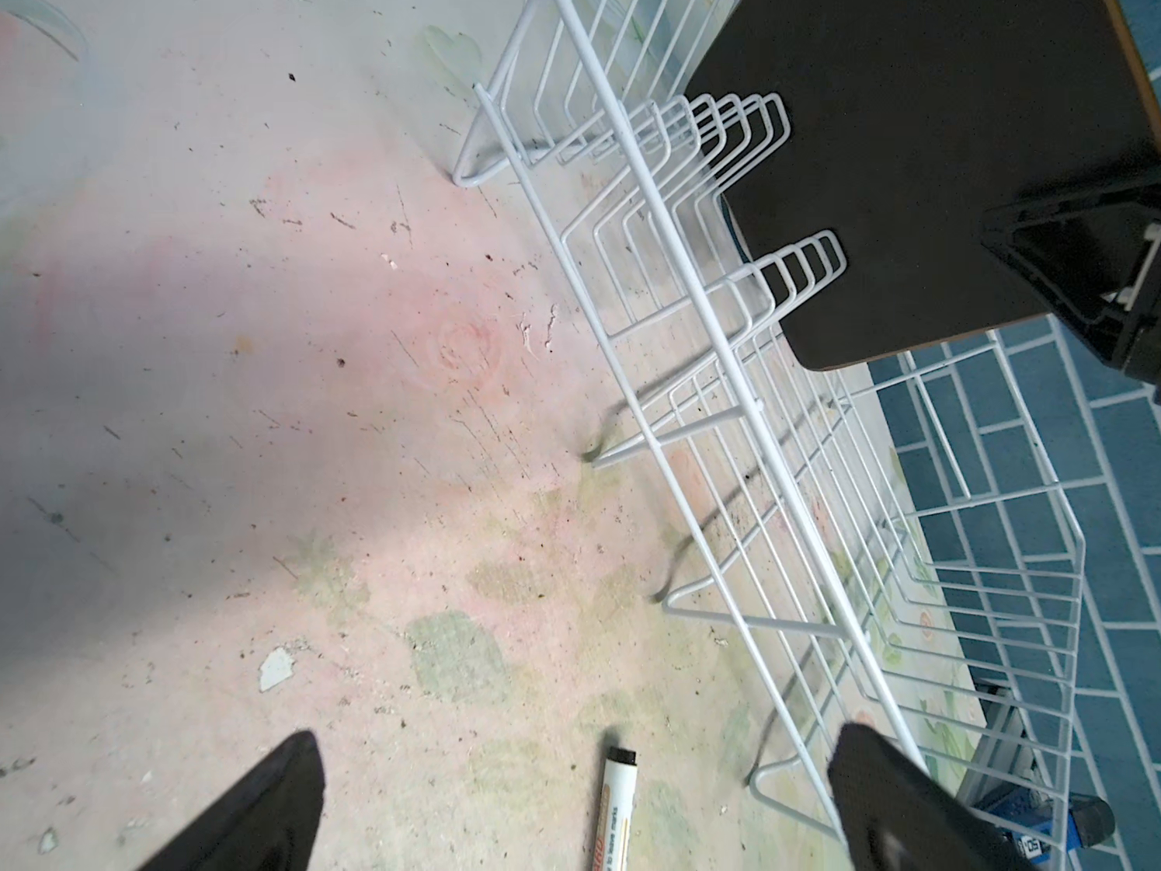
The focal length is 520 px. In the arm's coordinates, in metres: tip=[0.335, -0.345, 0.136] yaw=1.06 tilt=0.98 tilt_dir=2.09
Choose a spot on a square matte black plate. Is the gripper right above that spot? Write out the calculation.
Square matte black plate: at (901, 142)
Going straight down, the gripper lands at: (359, 696)
Gap right in the image ~ 0.177 m
Gap up in the image ~ 0.225 m
Image right, in the arm's axes = (cos(yaw), sin(yaw)) = (cos(1.06), sin(1.06)) = (0.489, 0.872)
Image up, in the arm's axes = (-sin(yaw), cos(yaw)) = (-0.872, 0.489)
Move = gap right * image right + gap up * image up = 0.177 * (0.489, 0.872) + 0.225 * (-0.872, 0.489) = (-0.110, 0.264) m
New position = tip + move = (0.335, -0.345) + (-0.110, 0.264) = (0.225, -0.081) m
Distance to move = sqrt((-0.110)**2 + 0.264**2) = 0.286 m
Lined up (within 0.02 m)? 0.286 >= 0.02, so no
